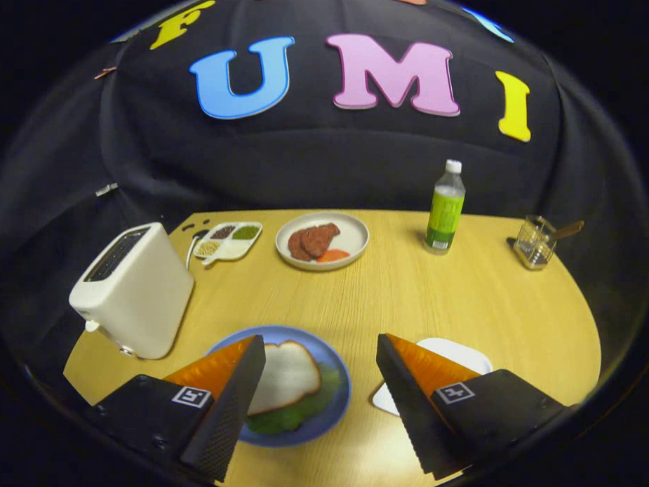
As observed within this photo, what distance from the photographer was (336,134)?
55.8 centimetres

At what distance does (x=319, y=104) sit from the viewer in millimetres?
509

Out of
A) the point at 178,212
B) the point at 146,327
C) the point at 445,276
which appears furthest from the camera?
the point at 178,212

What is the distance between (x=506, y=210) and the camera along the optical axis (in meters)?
0.626

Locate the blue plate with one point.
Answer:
(330, 362)

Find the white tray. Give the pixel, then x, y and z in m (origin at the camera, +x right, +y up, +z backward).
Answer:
(464, 355), at (0.188, -0.169, -0.231)

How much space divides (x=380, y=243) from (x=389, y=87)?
48.0 centimetres

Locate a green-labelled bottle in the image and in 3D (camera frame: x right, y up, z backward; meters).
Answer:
[445,209], at (0.225, 0.074, -0.383)

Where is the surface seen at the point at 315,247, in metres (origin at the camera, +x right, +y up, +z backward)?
(-0.018, -0.009, -0.456)

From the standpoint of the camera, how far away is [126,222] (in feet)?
2.376

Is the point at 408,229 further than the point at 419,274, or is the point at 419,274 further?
the point at 408,229

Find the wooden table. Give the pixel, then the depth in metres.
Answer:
[415,306], 0.328 metres

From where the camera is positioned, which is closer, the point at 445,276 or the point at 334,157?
the point at 445,276

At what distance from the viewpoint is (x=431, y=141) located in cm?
53.7

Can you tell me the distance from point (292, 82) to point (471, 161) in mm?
575

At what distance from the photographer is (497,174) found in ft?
1.834

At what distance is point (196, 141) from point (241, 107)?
7.94 inches

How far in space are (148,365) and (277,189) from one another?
62.5cm

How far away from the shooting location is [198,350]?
27.2cm

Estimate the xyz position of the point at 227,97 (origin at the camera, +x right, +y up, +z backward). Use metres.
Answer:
(-0.280, 0.495, -0.496)

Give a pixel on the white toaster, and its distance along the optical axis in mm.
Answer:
(134, 292), 223 mm

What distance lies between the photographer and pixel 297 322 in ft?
1.052
